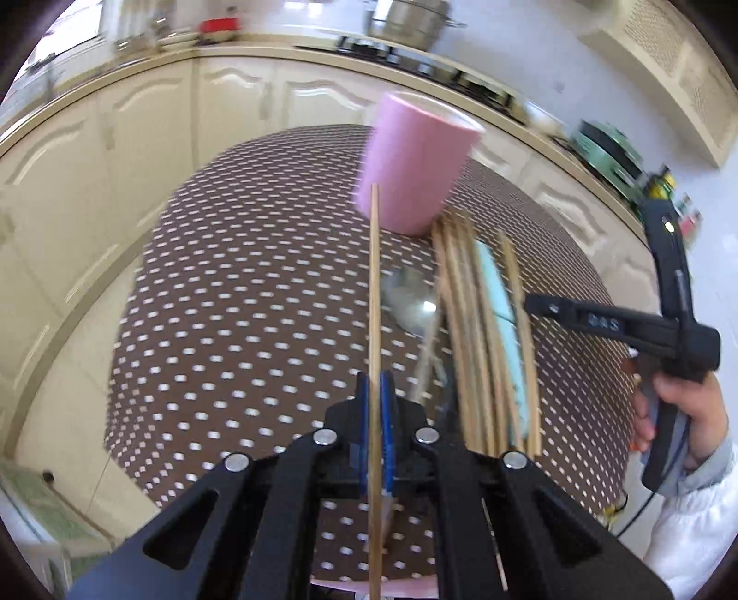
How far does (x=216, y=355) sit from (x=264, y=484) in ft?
0.317

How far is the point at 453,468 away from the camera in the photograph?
0.065 meters

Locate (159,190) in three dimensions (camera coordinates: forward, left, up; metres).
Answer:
(0.850, 0.865, 0.484)

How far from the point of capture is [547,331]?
0.228m

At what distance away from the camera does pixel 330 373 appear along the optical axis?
0.495 feet

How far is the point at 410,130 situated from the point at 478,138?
0.174 feet

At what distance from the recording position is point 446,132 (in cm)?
16.7

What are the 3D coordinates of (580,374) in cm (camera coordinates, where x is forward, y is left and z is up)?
(21.0, -19.8, -6.2)

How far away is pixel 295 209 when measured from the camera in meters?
0.223

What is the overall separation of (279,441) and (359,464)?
0.215 feet

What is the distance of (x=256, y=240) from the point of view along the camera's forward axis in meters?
0.192

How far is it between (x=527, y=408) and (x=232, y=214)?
0.854ft

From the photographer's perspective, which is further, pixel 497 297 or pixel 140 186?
pixel 140 186

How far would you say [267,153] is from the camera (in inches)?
10.58

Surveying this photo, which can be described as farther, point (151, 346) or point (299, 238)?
point (299, 238)

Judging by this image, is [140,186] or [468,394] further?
[140,186]

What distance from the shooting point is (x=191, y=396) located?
0.393ft

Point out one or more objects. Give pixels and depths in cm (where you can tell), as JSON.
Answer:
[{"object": "single wooden chopstick", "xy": [375, 278]}, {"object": "light blue handled utensil", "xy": [503, 314], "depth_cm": 20.5}, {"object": "metal spoon", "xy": [411, 300], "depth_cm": 19.4}, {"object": "dotted table", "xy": [231, 300], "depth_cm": 15.9}, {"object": "pink utensil holder", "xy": [416, 161], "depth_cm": 19.1}]
